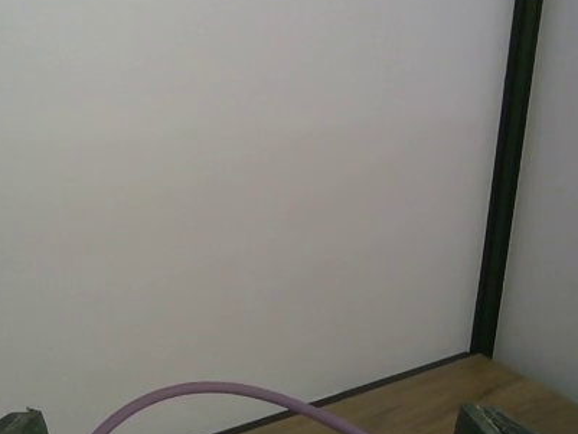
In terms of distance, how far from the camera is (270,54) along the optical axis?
0.692 m

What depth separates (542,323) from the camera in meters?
0.948

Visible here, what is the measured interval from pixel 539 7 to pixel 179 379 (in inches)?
30.09

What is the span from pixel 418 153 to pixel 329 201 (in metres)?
0.172

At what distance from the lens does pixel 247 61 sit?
677mm

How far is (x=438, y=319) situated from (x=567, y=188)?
28.9 cm

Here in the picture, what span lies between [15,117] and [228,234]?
0.932 feet

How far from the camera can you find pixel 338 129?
772 millimetres

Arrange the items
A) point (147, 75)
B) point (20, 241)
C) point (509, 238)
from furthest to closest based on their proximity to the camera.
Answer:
point (509, 238) > point (147, 75) > point (20, 241)

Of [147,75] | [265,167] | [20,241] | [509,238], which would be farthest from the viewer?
[509,238]

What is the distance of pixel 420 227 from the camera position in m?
0.901

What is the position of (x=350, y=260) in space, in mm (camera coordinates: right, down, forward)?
(90, 64, 837)

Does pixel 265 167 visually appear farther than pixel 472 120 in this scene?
No

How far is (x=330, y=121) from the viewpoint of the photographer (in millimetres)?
763

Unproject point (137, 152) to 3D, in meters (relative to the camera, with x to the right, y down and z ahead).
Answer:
(-0.170, -0.073, 0.627)

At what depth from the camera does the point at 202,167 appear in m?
0.676

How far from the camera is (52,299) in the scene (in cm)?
60.9

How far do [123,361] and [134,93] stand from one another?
1.046 ft

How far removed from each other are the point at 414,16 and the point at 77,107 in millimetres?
479

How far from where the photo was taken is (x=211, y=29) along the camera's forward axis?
644mm

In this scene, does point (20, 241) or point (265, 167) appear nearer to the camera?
point (20, 241)

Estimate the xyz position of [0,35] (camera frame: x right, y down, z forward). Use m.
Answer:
(-0.278, -0.175, 0.528)

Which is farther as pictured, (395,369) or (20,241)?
(395,369)
